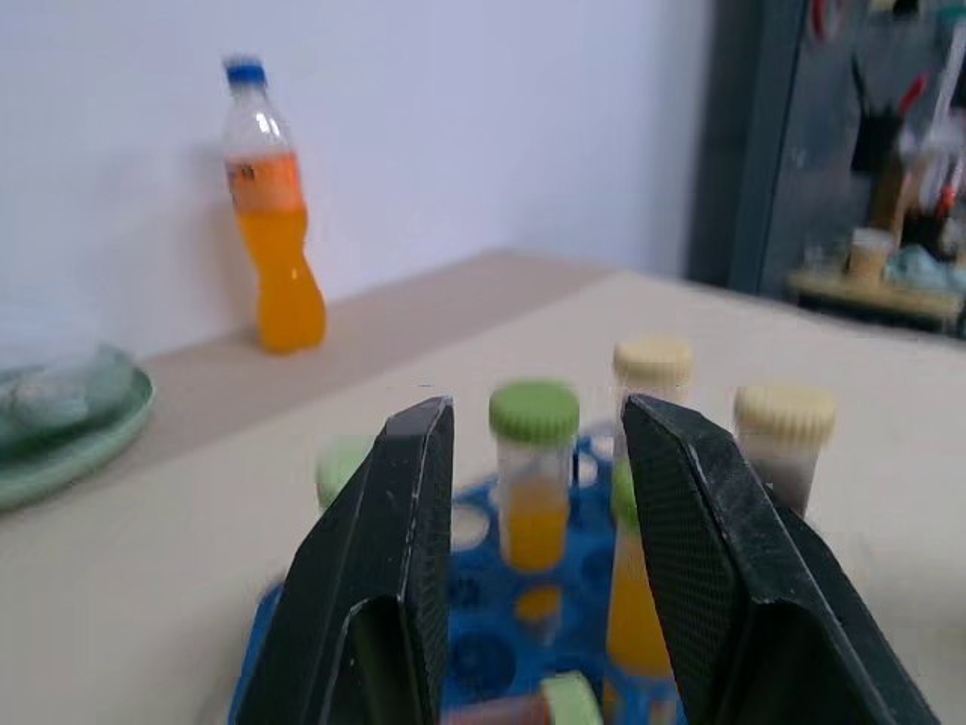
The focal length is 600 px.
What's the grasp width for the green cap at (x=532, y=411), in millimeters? Close to 32 mm.
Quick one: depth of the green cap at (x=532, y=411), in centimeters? That's 21.4 cm.
